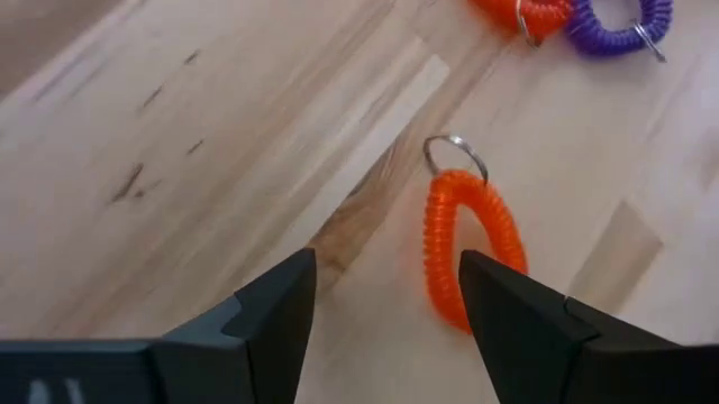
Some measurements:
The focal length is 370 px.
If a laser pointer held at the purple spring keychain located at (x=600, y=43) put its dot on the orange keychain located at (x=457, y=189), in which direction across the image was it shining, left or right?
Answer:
Left
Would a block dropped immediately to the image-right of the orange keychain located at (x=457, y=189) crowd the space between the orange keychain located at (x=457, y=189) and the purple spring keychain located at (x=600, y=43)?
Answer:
Yes
